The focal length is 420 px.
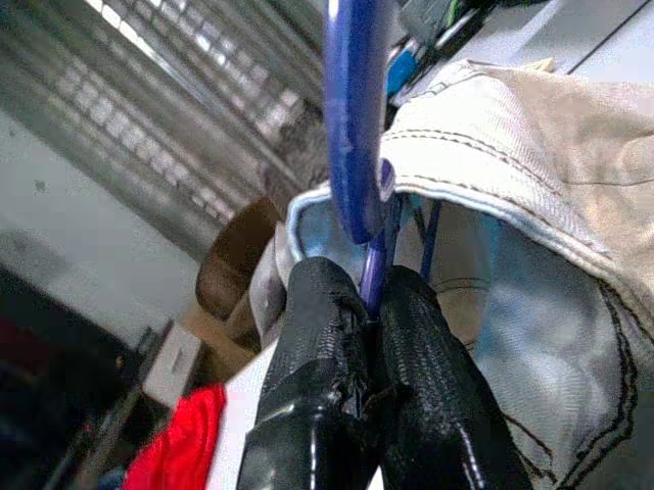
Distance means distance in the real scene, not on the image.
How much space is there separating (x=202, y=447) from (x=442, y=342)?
0.756 metres

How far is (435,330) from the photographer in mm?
69

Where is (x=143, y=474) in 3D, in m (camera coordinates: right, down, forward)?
(-0.305, 0.387, 0.699)

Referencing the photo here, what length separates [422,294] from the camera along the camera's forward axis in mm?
78

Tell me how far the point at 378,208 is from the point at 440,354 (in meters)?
0.025

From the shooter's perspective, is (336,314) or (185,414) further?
(185,414)

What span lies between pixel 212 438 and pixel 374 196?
2.532 feet

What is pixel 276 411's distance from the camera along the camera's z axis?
5.7 centimetres

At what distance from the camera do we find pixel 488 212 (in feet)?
0.310

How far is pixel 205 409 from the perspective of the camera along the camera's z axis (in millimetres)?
771

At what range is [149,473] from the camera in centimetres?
69.0

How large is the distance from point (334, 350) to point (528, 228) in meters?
0.056

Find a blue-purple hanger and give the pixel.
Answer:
[355, 124]

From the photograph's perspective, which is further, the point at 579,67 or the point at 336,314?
the point at 579,67

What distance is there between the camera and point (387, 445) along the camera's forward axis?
0.060m

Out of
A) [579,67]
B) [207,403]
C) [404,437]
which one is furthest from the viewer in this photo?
[207,403]

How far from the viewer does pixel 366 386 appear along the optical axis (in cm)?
6.1

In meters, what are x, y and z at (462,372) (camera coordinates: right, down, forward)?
(0.021, 0.019, 0.062)
